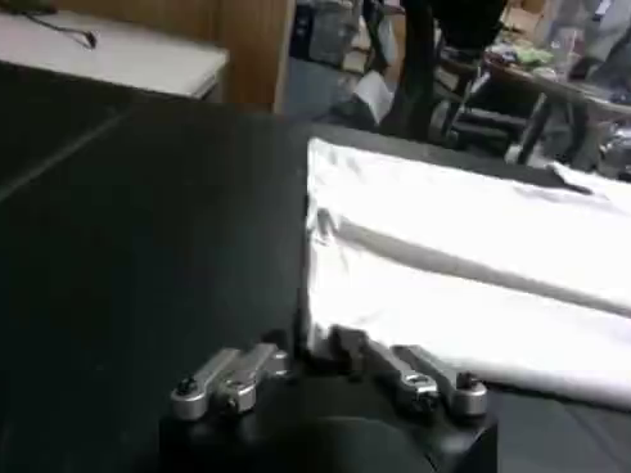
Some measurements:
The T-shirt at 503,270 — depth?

33.4 centimeters

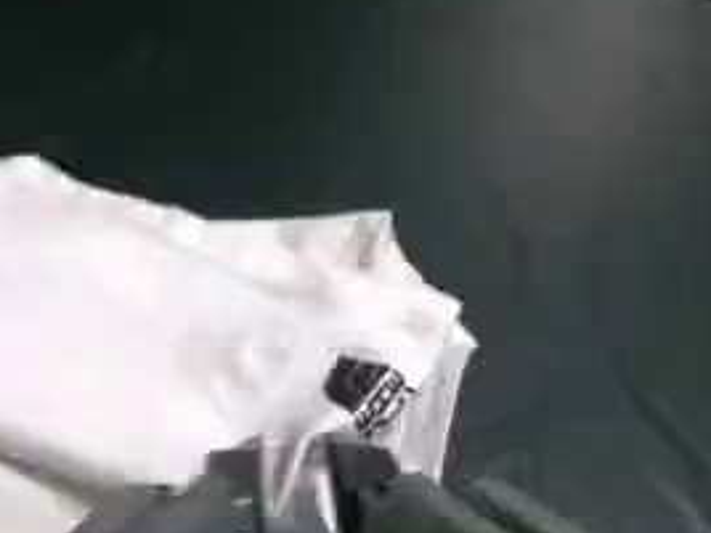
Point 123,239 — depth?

29.3 centimeters

